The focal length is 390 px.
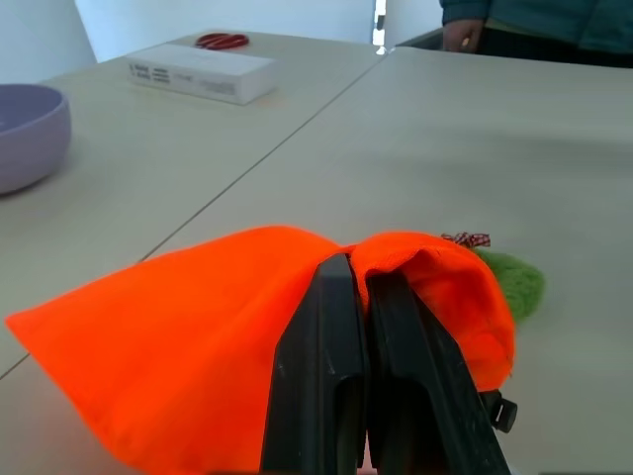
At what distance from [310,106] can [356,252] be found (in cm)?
40.0

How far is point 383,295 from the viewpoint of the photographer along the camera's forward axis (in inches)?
2.86

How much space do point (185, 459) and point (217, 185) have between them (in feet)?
0.75

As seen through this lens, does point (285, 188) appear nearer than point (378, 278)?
No

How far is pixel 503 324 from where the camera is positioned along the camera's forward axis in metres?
0.10

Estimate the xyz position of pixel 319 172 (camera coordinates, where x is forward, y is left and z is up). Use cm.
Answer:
(32.8, -0.2, 5.6)

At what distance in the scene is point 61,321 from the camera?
16.1cm

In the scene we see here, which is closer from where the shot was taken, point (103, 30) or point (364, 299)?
point (364, 299)

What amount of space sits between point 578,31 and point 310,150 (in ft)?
2.15

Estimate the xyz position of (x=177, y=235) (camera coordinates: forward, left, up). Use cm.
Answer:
(26.4, 9.5, 0.3)

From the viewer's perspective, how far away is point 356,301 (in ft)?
0.24

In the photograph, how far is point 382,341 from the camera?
0.213ft

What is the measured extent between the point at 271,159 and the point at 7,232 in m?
0.20

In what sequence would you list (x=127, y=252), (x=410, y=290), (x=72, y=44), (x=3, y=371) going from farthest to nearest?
1. (x=72, y=44)
2. (x=127, y=252)
3. (x=3, y=371)
4. (x=410, y=290)

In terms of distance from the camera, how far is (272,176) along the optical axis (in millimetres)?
324

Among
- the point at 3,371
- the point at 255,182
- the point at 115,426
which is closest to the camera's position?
the point at 115,426

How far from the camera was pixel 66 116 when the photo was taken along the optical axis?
31.0 cm

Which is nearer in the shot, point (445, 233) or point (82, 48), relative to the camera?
point (445, 233)

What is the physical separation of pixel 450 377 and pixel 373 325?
0.050ft

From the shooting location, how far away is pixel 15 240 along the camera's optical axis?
0.26 m

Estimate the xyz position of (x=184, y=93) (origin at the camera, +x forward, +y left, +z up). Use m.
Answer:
(0.494, 0.170, 0.186)

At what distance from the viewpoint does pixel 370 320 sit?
0.07 meters
